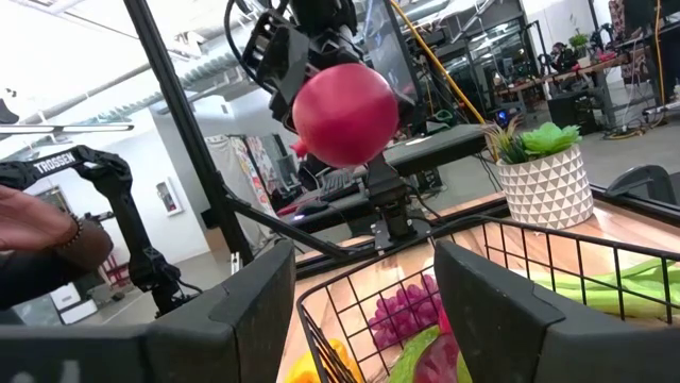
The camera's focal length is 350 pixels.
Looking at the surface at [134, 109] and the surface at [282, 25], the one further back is the surface at [134, 109].
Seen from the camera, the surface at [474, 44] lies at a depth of 5.21 metres.
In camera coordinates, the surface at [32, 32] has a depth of 3.60 metres.
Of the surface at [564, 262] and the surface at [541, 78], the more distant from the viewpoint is the surface at [541, 78].
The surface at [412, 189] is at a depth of 0.74 metres.
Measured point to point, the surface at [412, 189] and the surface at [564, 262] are 0.32 metres apart.
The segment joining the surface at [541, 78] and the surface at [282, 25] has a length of 5.63 metres.
